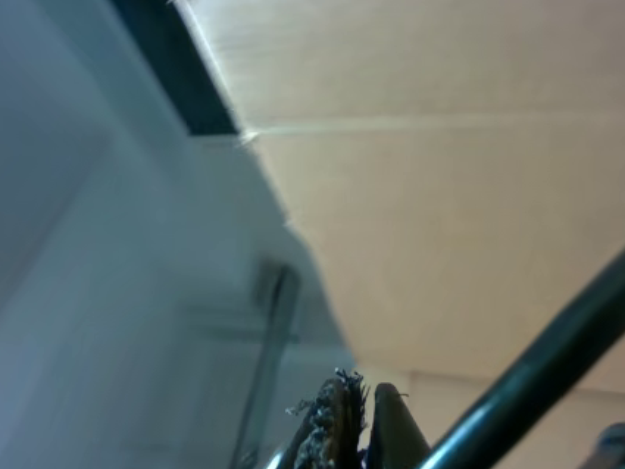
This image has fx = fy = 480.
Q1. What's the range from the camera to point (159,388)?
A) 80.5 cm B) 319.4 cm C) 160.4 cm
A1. B

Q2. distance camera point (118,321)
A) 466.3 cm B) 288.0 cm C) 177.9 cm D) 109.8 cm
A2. B

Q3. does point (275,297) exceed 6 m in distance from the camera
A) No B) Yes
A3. A

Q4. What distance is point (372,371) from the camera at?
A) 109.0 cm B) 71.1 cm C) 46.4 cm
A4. A

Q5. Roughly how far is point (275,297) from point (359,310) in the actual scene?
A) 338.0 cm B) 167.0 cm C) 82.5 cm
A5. A

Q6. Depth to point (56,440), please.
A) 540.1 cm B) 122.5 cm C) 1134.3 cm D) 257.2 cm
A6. D

